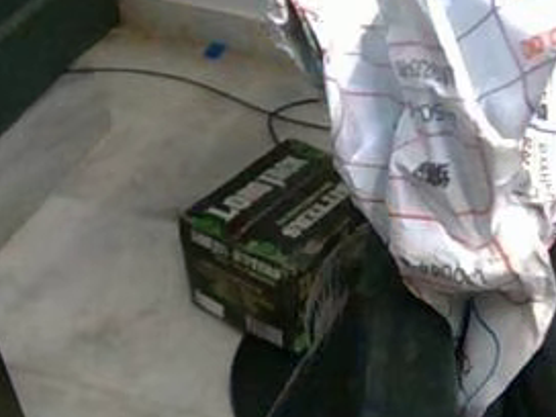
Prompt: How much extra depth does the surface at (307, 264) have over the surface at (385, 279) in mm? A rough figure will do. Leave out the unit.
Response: 880

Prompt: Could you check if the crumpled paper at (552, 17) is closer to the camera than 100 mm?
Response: Yep.

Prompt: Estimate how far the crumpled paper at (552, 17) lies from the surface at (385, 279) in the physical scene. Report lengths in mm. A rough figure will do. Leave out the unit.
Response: 25

